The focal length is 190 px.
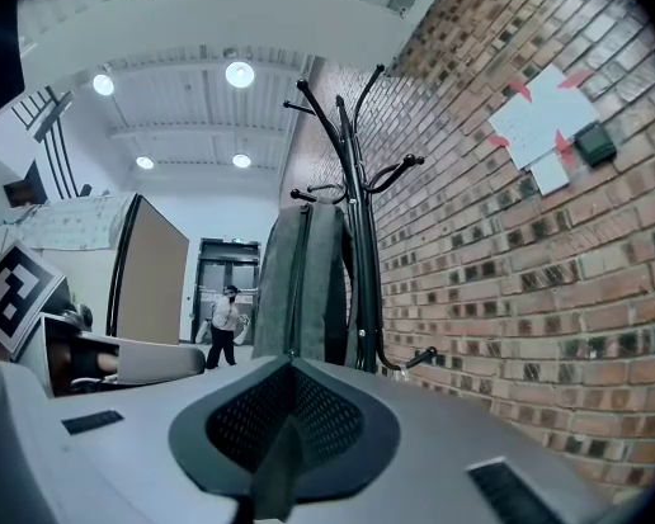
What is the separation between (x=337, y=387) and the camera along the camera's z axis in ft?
0.251

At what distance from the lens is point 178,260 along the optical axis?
1.381 meters

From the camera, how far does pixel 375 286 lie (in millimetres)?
342

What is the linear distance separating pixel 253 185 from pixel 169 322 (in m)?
4.701

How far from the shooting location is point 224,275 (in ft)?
14.073

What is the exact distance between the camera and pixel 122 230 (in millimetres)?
709

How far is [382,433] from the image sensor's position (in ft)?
0.156

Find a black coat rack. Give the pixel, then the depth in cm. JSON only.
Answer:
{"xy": [358, 193], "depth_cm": 37.6}

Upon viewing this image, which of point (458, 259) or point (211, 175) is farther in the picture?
point (211, 175)

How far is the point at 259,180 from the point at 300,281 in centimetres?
578.2

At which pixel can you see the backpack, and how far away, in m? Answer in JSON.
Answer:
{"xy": [305, 282], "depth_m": 0.188}

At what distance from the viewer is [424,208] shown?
0.761m

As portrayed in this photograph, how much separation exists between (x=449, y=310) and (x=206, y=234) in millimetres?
5078

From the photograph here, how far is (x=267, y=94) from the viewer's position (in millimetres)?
3125

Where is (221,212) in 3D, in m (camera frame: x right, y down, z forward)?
(-2.765, -1.331, 4.475)

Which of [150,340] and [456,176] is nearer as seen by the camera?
[456,176]

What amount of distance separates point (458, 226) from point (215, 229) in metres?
5.039

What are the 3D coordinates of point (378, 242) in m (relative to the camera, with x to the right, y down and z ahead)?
(0.284, -0.104, 1.056)

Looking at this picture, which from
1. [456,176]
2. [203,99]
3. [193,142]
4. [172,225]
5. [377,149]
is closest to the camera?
[456,176]
